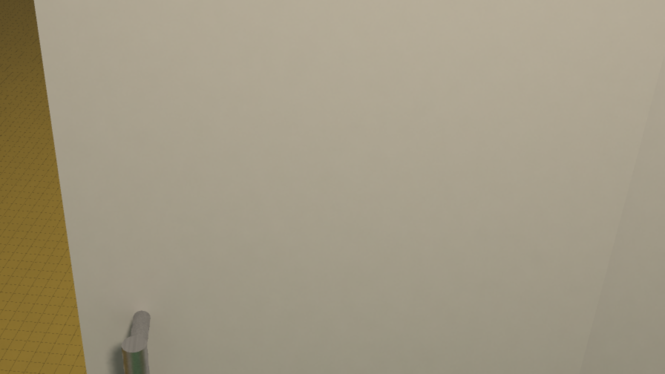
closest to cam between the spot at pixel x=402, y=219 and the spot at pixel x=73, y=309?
the spot at pixel x=402, y=219
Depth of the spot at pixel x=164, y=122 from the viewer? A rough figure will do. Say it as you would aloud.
thirty-five centimetres
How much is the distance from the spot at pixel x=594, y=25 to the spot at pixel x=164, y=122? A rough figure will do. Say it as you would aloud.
eighteen centimetres
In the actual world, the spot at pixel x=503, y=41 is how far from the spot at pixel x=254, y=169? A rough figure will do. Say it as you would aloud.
twelve centimetres
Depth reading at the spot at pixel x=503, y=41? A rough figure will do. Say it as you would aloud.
thirty-four centimetres
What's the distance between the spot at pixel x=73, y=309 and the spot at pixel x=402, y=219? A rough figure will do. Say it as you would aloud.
one hundred seventy-two centimetres
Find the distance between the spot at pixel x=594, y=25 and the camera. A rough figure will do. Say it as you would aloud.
thirty-five centimetres
